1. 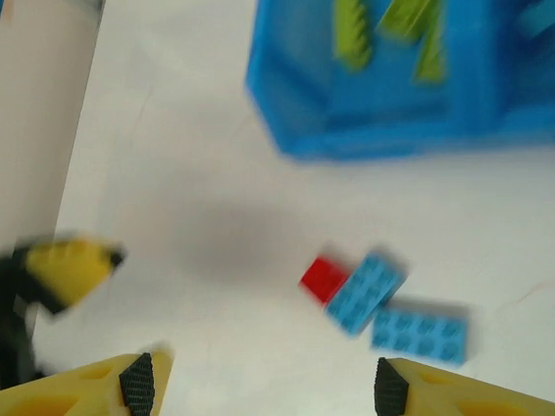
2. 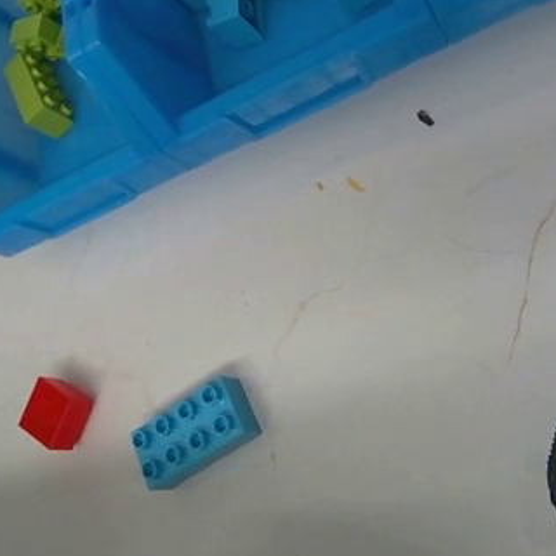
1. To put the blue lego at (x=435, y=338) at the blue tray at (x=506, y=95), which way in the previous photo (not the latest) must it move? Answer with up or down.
up
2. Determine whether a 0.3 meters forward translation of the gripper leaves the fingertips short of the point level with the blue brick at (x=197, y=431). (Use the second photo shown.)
no
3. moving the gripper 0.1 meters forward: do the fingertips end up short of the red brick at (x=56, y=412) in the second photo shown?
yes
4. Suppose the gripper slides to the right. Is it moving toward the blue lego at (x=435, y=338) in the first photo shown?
yes
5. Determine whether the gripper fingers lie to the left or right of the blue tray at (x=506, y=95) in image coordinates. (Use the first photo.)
left
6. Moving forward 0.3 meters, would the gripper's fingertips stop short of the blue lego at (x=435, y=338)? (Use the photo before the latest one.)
no
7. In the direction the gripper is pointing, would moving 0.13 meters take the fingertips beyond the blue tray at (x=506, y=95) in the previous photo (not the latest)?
no
